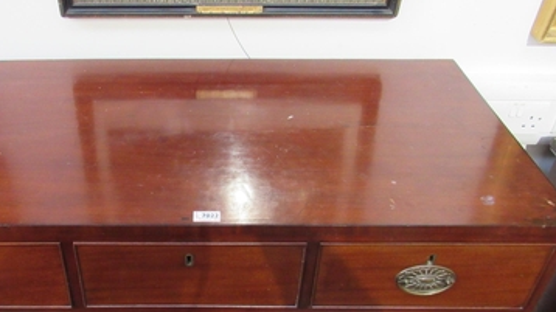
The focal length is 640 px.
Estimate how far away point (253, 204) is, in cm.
99.3
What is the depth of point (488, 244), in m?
0.986
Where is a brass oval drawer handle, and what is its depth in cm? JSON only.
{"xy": [426, 278], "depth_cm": 102.5}
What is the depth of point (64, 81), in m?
1.274
